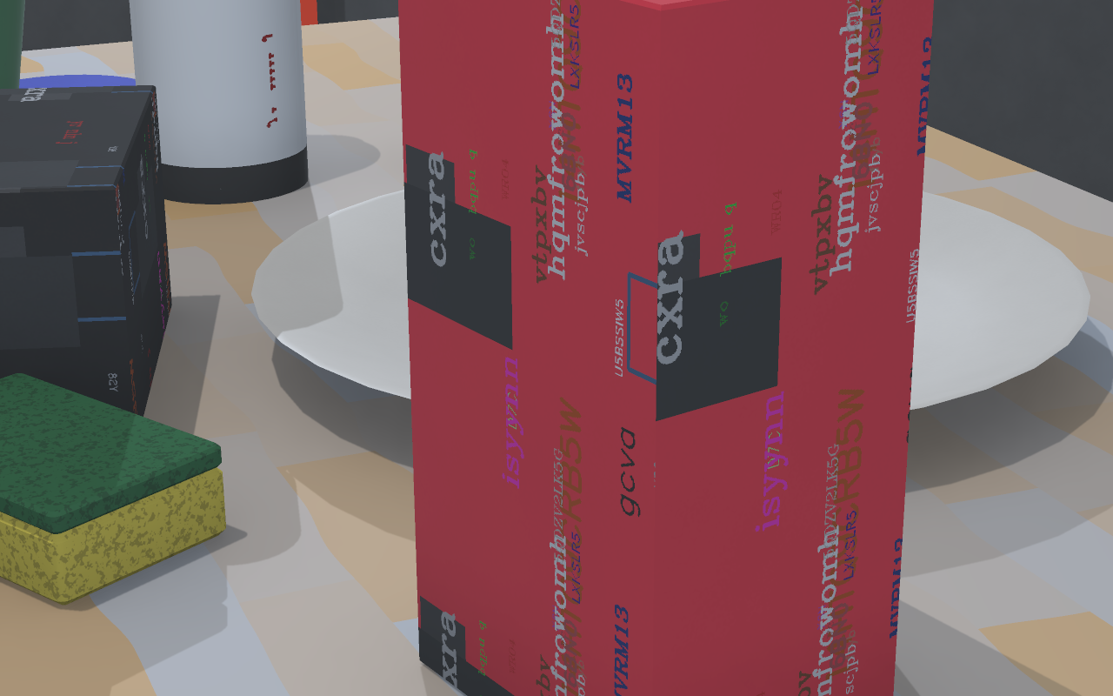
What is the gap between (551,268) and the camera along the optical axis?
15.94 inches

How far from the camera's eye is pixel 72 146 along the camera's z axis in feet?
2.027

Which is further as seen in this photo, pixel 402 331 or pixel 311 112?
pixel 311 112

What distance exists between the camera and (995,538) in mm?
545

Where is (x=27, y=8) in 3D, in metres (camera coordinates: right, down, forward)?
(-0.917, -0.588, 3.623)

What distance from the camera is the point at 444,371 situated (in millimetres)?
447

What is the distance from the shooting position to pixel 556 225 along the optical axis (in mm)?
401

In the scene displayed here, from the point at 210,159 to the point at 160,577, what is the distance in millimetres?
330

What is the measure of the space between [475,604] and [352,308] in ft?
0.781

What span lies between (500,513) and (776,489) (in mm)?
62

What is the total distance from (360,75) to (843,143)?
26.46 inches

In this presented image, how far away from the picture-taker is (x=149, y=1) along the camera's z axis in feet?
2.666

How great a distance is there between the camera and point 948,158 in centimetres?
89.1

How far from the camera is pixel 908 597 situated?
0.514 m

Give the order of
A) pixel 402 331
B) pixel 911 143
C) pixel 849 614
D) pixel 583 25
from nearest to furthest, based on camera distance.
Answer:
pixel 583 25
pixel 911 143
pixel 849 614
pixel 402 331

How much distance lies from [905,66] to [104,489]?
0.230 m

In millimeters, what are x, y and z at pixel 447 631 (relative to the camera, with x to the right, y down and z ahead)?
(-25, 64, 470)

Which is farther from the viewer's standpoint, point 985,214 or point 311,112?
point 311,112

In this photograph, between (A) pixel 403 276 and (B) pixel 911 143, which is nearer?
(B) pixel 911 143

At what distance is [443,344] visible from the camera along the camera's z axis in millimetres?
445

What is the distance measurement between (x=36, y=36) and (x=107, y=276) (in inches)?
125.68

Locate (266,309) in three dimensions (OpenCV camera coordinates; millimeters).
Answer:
(-90, -12, 647)

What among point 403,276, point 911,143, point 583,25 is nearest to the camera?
point 583,25
